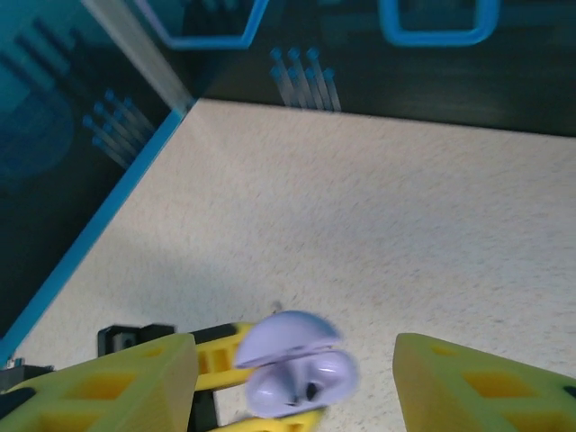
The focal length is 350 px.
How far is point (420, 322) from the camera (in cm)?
43.2
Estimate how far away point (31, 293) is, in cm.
71.0
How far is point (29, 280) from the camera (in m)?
0.703
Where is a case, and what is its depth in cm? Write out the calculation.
Pixel: (297, 371)
Endpoints: (280, 311), (308, 409)
Apparent span = √((308 - 280)² + (409 - 311)²) = 102 px
Real span ≈ 4.2 cm
Depth = focal length · real span / apparent span = 350 · 4.2 / 102 = 14.4 cm
